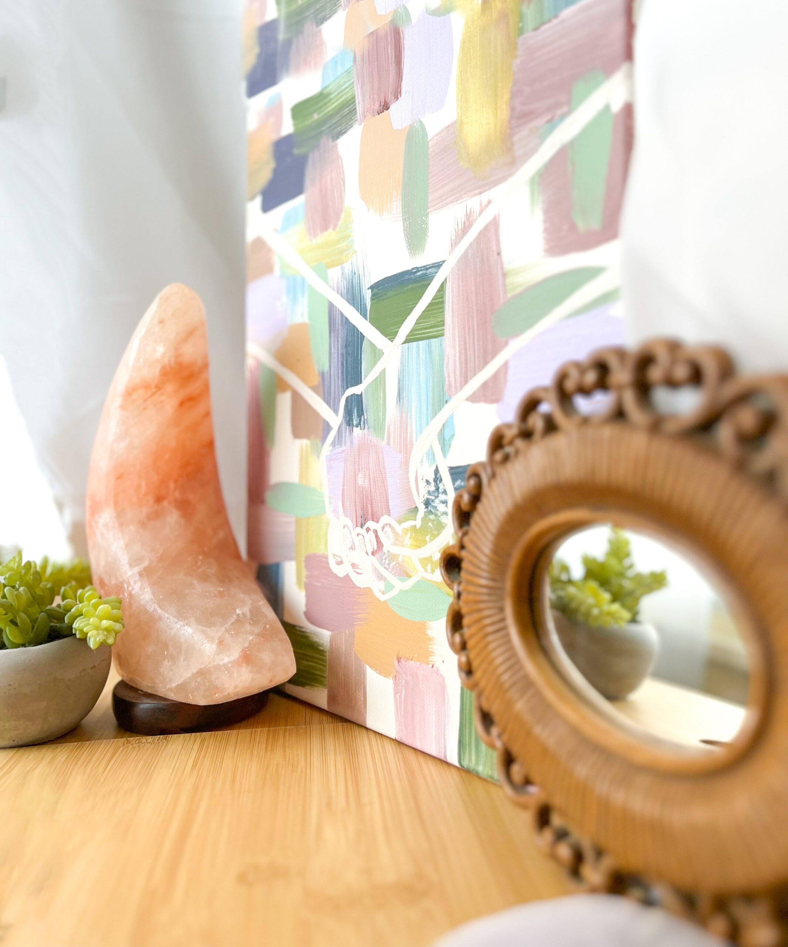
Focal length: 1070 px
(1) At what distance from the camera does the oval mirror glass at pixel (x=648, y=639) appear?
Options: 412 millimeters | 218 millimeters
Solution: 412 millimeters
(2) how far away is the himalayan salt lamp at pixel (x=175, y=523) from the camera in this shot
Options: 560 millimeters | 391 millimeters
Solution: 560 millimeters
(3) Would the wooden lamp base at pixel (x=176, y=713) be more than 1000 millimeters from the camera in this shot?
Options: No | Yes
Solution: No
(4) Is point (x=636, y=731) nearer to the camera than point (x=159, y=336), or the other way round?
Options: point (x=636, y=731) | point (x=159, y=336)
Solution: point (x=636, y=731)
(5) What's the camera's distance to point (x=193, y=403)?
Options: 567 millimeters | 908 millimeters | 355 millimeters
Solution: 567 millimeters
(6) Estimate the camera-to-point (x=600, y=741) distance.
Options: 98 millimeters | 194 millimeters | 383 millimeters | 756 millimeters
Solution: 383 millimeters
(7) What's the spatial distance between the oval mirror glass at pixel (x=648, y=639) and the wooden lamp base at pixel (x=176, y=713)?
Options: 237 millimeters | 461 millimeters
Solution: 237 millimeters
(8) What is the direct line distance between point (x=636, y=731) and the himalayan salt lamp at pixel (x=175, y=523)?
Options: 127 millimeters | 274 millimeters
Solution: 274 millimeters
